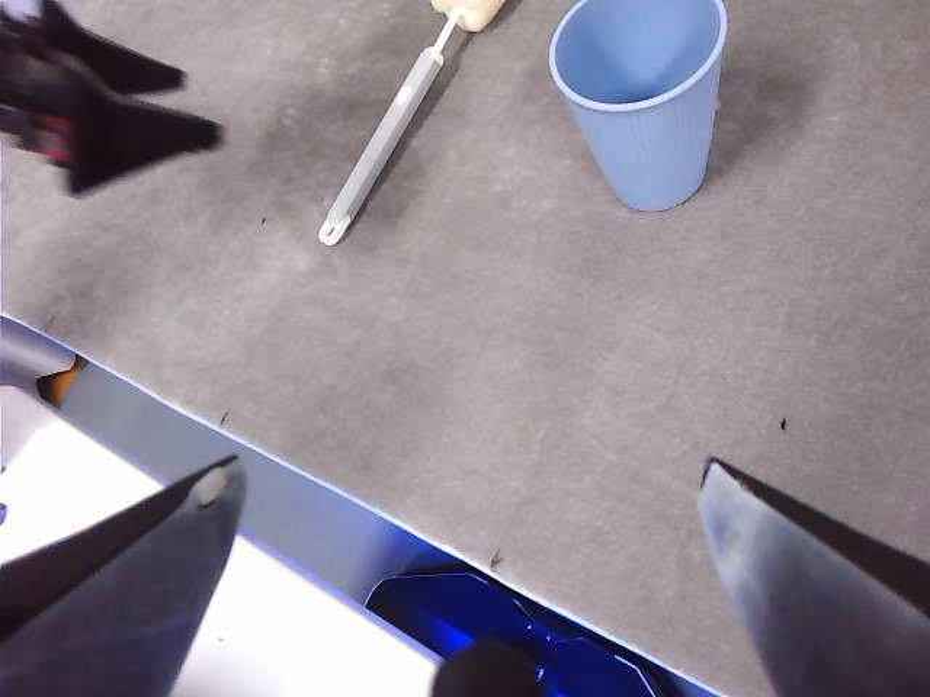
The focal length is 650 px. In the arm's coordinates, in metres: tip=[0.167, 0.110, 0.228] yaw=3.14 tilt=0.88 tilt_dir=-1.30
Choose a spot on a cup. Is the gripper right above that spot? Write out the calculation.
Cup: pixel (634, 64)
Spot straight below the gripper: (614, 593)
Gap right in the image: about 0.044 m
Gap up in the image: about 0.264 m
Image right, in the arm's axes = (cos(yaw), sin(yaw)) = (cos(3.14), sin(3.14)) = (-1.000, 0.002)
Image up, in the arm's axes = (-sin(yaw), cos(yaw)) = (-0.002, -1.000)
Move = gap right * image right + gap up * image up = 0.044 * (-1.000, 0.002) + 0.264 * (-0.002, -1.000) = (-0.045, -0.264) m
Goal = tip + move = (0.167, 0.110) + (-0.045, -0.264) = (0.122, -0.154) m
Length of the move = sqrt((-0.045)^2 + (-0.264)^2) = 0.268 m
Lined up (within 0.02 m)? 0.268 >= 0.02, so no
